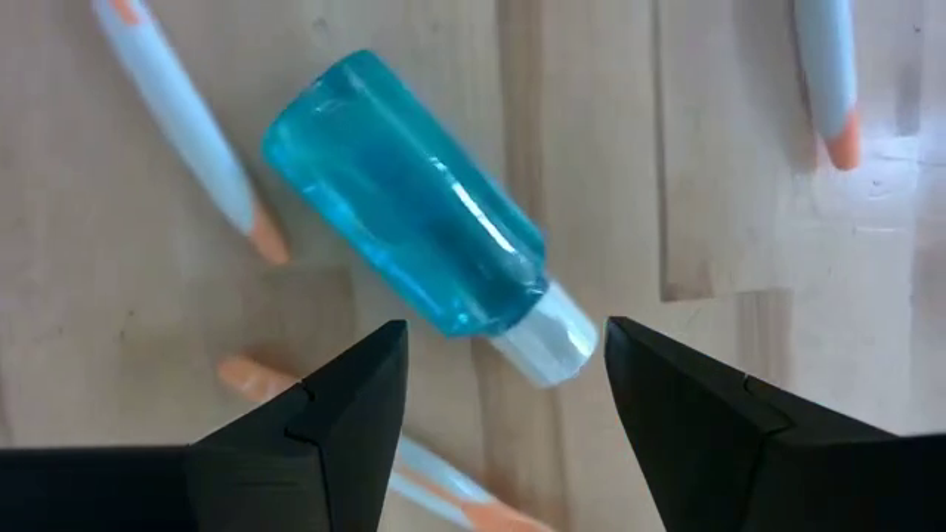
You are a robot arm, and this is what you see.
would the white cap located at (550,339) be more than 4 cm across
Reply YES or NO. NO
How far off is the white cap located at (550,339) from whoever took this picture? 4.6 in
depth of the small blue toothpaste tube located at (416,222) 4.3 in
